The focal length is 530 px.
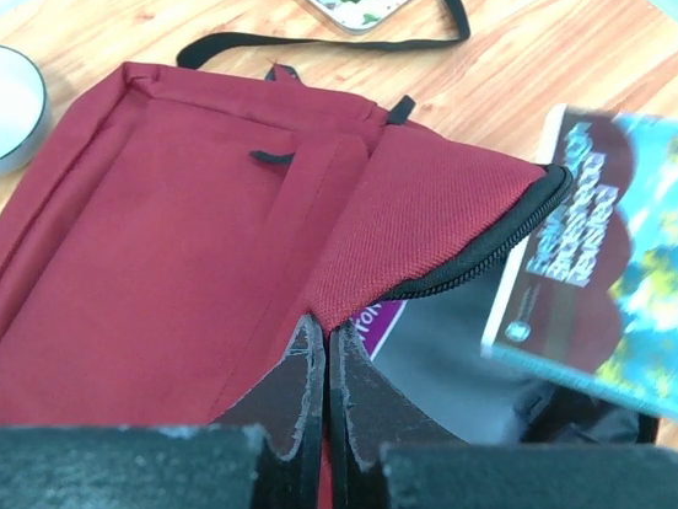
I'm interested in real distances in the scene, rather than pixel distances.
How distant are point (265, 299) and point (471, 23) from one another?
35.0 centimetres

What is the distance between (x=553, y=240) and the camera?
0.878 ft

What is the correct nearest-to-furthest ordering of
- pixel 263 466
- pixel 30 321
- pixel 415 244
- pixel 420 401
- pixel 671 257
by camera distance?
pixel 263 466
pixel 415 244
pixel 671 257
pixel 30 321
pixel 420 401

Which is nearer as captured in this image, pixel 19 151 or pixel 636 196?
pixel 636 196

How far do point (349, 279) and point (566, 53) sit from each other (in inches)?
18.40

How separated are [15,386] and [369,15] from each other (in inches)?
16.83

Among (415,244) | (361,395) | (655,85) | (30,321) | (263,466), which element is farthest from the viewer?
(655,85)

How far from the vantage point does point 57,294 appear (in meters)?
0.34

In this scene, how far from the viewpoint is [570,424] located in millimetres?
354

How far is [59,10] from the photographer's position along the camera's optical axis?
50.1cm

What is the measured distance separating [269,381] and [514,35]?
511mm

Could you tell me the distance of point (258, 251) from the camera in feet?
1.18

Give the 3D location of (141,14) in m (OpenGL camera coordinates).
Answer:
(-0.188, 0.228, -0.504)

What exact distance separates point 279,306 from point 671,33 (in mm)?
477

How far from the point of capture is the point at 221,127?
1.269 feet

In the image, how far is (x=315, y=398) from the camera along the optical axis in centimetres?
9.0

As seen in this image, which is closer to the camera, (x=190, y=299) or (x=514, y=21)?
(x=190, y=299)

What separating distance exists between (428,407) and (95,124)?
30.8 cm

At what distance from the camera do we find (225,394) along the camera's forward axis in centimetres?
31.7

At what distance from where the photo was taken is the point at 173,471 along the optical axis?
32mm

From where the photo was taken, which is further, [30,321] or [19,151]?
[19,151]

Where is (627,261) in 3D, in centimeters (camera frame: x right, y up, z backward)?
(13.7, -0.3, -25.4)

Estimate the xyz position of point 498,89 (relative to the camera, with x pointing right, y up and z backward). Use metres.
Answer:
(0.146, 0.152, -0.491)
